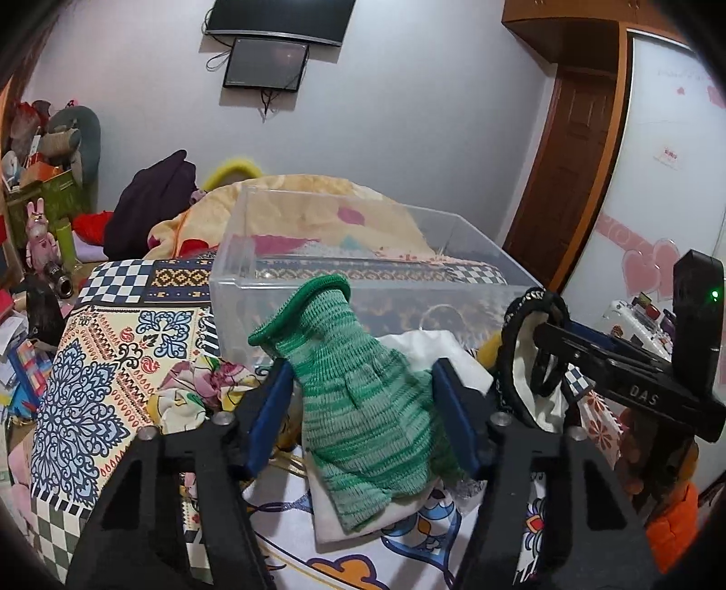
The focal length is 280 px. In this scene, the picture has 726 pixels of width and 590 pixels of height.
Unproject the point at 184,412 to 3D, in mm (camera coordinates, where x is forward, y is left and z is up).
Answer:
(118, 97, -64)

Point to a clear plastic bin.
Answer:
(354, 268)

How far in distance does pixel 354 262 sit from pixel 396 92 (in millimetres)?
1563

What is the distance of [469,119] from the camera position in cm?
157.7

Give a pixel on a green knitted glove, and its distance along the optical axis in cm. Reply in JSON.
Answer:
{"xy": [359, 404], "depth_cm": 9.4}

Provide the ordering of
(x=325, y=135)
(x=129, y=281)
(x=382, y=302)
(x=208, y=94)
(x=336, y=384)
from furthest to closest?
(x=325, y=135)
(x=208, y=94)
(x=129, y=281)
(x=382, y=302)
(x=336, y=384)

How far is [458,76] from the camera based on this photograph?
1.360 metres

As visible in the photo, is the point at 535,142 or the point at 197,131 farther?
the point at 535,142

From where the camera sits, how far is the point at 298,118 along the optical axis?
128.5 cm

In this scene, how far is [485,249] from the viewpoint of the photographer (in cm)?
28.8

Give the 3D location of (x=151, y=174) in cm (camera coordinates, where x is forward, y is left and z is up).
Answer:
(64.9, 68.9, 38.5)

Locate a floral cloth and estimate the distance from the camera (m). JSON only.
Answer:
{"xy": [195, 395], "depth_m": 0.129}

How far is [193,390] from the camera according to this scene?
0.130m

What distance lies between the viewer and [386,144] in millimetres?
1541

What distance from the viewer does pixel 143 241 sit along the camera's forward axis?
0.559 metres

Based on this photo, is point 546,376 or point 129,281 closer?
point 546,376

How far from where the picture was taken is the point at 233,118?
1156 millimetres

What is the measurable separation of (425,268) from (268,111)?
1.403 meters

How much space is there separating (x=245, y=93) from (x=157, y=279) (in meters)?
1.423

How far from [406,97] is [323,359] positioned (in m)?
1.785

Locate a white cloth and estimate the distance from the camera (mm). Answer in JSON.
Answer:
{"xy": [431, 350], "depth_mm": 149}

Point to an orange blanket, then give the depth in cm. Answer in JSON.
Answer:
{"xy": [318, 204], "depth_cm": 27.5}
